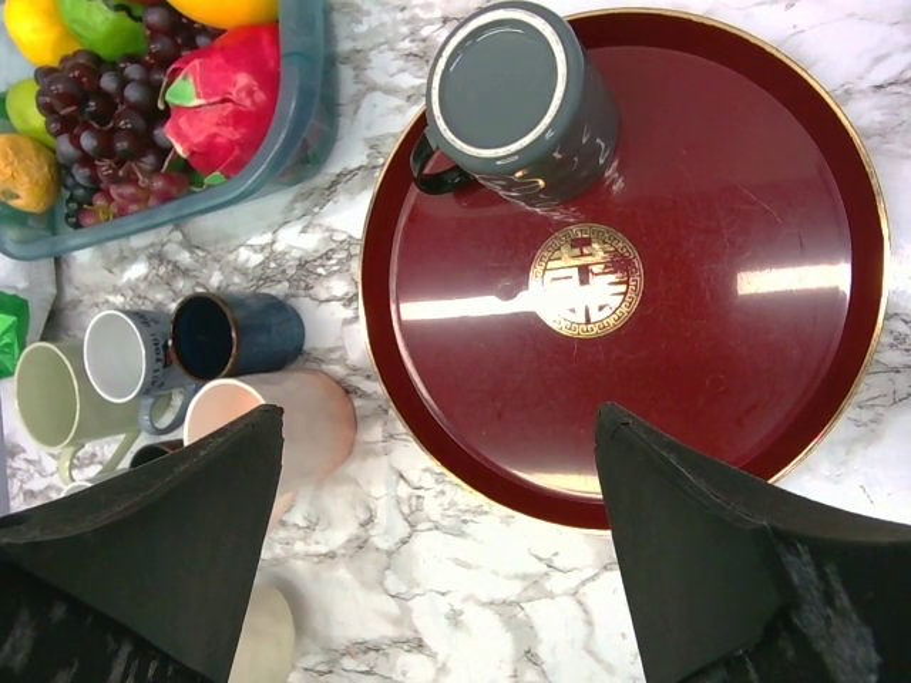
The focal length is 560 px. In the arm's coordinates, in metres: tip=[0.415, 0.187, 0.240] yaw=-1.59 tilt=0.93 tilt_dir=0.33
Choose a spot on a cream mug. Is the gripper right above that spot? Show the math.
Cream mug: at (318, 426)
Where the gripper would land: (596, 370)
Offset right in the image ~ -0.180 m
Offset up in the image ~ -0.039 m
Image right, in the arm's axes = (cos(yaw), sin(yaw)) = (cos(-1.59), sin(-1.59)) = (-0.019, -1.000)
Image up, in the arm's axes = (-sin(yaw), cos(yaw)) = (1.000, -0.019)
Move = offset right * image right + offset up * image up = -0.180 * (-0.019, -1.000) + (-0.039) * (1.000, -0.019) = (-0.036, 0.181) m
New position = tip + move = (0.415, 0.187) + (-0.036, 0.181) = (0.379, 0.368) m
Length of the move = sqrt((-0.036)**2 + 0.181**2) = 0.185 m
Lined up (within 0.02 m)? 0.185 >= 0.02, so no
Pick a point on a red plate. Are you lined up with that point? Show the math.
Red plate: at (716, 305)
Where the gripper would land: (596, 370)
Offset right in the image ~ 0.068 m
Offset up in the image ~ 0.038 m
Image right, in the arm's axes = (cos(yaw), sin(yaw)) = (cos(-1.59), sin(-1.59)) = (-0.019, -1.000)
Image up, in the arm's axes = (-sin(yaw), cos(yaw)) = (1.000, -0.019)
Move = offset right * image right + offset up * image up = 0.068 * (-0.019, -1.000) + 0.038 * (1.000, -0.019) = (0.037, -0.069) m
New position = tip + move = (0.415, 0.187) + (0.037, -0.069) = (0.452, 0.118) m
Length of the move = sqrt(0.037**2 + (-0.069)**2) = 0.078 m
Lined up (within 0.02 m)? 0.078 >= 0.02, so no
